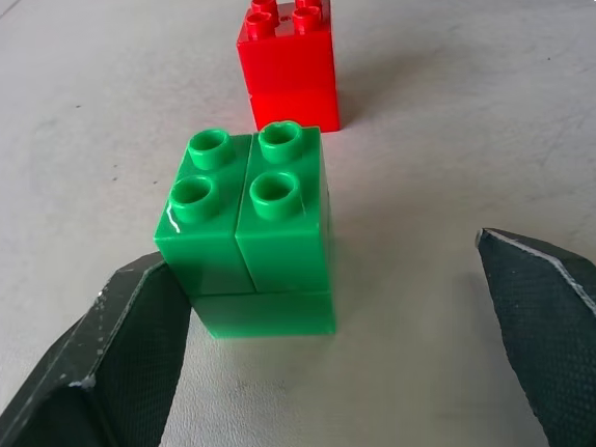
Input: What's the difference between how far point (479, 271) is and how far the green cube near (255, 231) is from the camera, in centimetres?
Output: 2.7 cm
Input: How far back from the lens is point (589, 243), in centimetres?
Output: 10.2 cm
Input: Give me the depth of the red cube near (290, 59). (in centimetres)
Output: 13.2 cm
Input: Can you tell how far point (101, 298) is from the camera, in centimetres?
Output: 7.1 cm
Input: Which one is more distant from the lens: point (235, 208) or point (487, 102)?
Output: point (487, 102)
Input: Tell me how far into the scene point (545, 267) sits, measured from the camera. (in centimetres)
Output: 7.3 cm
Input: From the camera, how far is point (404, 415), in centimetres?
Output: 8.2 cm
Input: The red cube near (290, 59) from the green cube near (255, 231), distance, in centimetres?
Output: 7.9 cm
